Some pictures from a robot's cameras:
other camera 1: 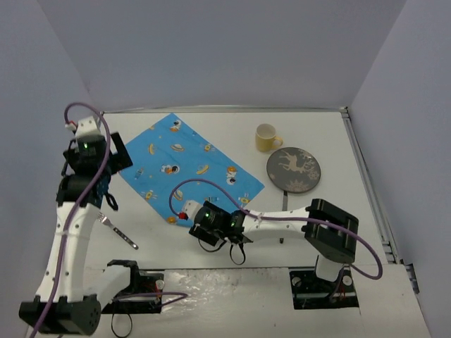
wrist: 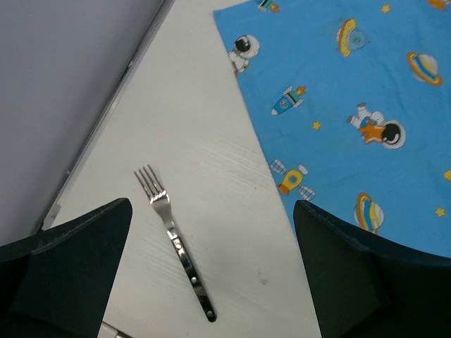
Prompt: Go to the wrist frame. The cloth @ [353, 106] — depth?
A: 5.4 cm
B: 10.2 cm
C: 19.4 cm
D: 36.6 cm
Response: D

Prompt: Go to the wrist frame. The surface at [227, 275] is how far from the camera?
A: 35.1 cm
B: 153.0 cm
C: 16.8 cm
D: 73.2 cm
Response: A

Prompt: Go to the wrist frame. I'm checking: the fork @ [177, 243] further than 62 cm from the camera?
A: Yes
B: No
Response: B

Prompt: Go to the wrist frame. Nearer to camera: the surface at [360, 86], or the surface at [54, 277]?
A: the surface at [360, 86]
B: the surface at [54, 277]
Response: B

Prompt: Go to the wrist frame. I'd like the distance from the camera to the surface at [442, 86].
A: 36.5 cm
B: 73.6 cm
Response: A

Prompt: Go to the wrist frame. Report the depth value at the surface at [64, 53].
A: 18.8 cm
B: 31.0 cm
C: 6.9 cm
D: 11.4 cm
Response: B

